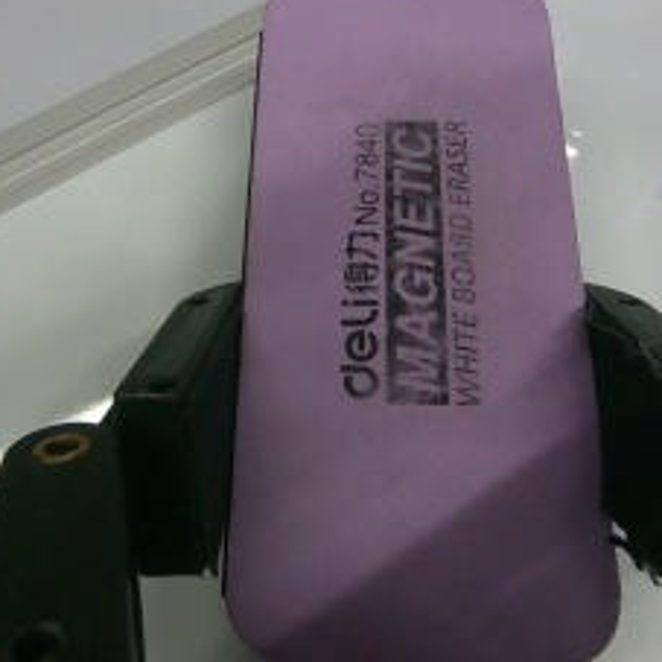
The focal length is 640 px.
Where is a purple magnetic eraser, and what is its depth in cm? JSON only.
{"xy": [421, 552], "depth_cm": 7.6}
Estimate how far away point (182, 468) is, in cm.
6.8
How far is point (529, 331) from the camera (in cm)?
8.4
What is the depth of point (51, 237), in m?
0.13
